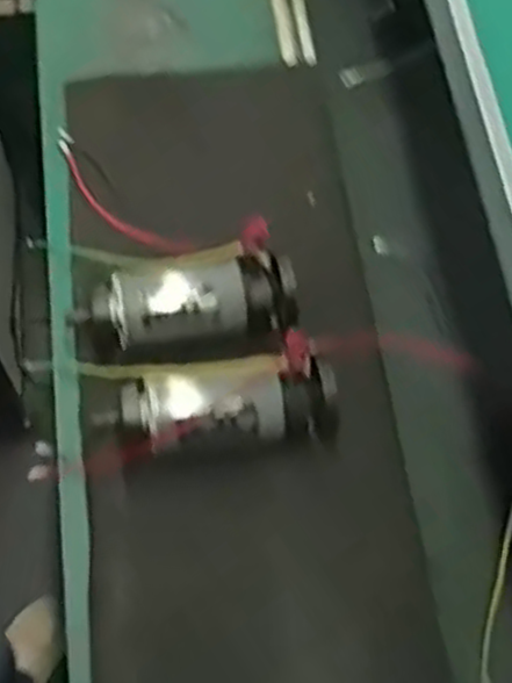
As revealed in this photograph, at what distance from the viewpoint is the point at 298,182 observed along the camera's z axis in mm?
1056

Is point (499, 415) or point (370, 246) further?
point (370, 246)

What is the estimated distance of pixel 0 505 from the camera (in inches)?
63.14

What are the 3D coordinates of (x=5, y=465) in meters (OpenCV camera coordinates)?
(-0.459, 0.225, 1.613)

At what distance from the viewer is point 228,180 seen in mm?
1071

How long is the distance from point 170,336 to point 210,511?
18.5 centimetres

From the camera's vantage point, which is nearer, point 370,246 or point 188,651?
point 188,651

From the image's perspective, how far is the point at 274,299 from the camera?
94.5 centimetres

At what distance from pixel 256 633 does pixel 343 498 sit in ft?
0.50

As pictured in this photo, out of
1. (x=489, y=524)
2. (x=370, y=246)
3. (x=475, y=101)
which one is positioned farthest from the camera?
(x=370, y=246)

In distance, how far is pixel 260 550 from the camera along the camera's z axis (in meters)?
0.90

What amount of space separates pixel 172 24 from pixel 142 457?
56.5 centimetres

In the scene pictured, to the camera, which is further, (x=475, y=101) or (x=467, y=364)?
(x=467, y=364)

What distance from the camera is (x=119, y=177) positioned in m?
1.08

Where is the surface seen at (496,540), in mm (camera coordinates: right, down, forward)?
(220, 183, 853)

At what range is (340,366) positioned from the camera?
0.93m

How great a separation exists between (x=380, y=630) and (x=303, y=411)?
0.21m

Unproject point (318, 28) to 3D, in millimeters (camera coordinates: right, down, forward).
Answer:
(78, -393, 1113)

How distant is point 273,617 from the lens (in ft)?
2.86

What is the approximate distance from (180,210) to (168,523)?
14.53 inches

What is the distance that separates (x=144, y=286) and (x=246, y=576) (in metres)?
0.31

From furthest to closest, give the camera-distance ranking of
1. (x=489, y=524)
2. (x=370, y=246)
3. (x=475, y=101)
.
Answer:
(x=370, y=246)
(x=489, y=524)
(x=475, y=101)

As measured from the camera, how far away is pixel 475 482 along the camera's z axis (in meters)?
0.87
